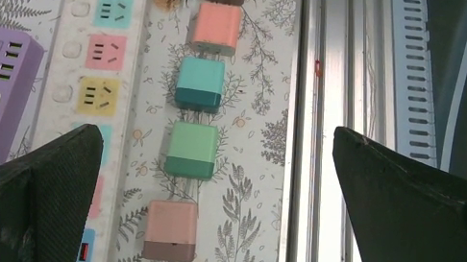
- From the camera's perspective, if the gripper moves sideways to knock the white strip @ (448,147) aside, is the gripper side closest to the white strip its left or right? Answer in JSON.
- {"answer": "right"}
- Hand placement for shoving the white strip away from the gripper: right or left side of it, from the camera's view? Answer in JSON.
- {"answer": "left"}
